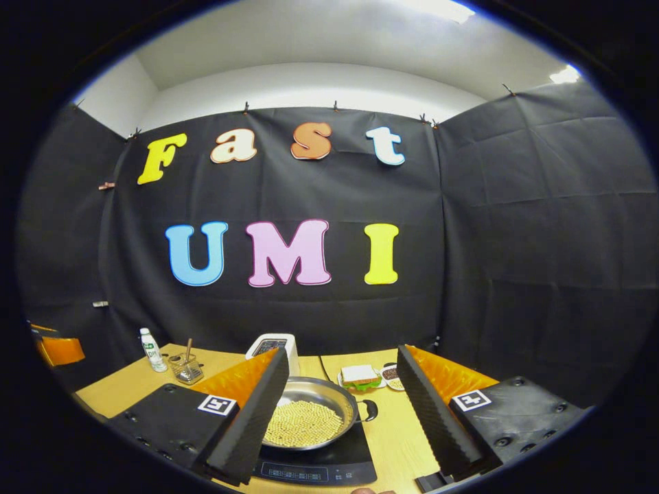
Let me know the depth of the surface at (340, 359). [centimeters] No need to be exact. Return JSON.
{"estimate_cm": 72}
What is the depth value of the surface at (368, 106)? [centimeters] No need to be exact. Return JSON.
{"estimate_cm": 110}
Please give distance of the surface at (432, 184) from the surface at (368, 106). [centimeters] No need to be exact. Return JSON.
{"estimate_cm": 70}
